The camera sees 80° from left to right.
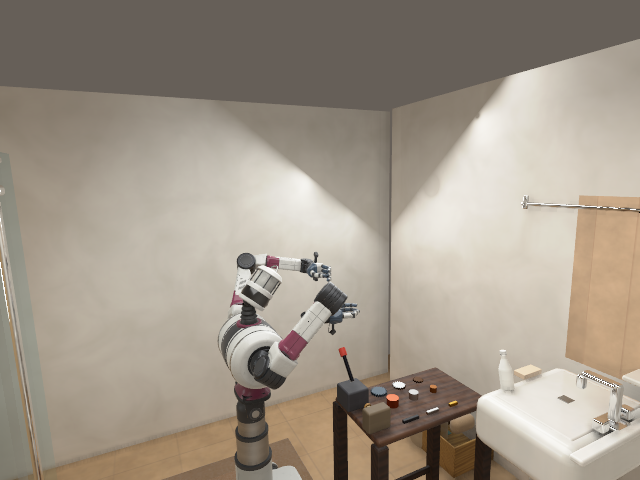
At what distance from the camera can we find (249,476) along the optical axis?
1.61m

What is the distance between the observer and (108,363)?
273.9 centimetres

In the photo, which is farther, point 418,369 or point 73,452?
point 418,369

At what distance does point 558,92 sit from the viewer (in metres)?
2.04

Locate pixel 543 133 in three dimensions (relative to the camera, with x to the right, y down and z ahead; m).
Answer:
(1.250, -0.596, 2.134)

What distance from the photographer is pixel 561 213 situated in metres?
2.08

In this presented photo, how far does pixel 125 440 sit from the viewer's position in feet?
9.39

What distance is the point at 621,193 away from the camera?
1817 mm

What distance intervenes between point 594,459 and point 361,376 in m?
2.52

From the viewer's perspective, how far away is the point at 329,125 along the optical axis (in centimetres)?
323.4

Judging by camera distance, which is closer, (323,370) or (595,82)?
(595,82)

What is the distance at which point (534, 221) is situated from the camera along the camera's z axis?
2229 mm

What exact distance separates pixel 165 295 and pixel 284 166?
135.7 cm

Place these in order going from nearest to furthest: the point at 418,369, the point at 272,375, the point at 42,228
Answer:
the point at 272,375 → the point at 42,228 → the point at 418,369

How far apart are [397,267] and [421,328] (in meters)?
0.57

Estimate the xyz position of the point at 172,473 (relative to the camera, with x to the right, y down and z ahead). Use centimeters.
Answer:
(-100.7, 159.3, 260.3)

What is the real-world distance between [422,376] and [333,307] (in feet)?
3.57

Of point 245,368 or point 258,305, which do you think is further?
point 258,305

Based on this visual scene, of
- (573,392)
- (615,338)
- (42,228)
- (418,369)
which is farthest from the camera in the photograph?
(418,369)

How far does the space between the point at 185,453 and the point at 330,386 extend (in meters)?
1.36

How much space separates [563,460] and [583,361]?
82.9cm

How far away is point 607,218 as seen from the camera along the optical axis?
188.1cm

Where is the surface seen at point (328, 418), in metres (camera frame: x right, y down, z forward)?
(0.070, 1.479, 3.160)
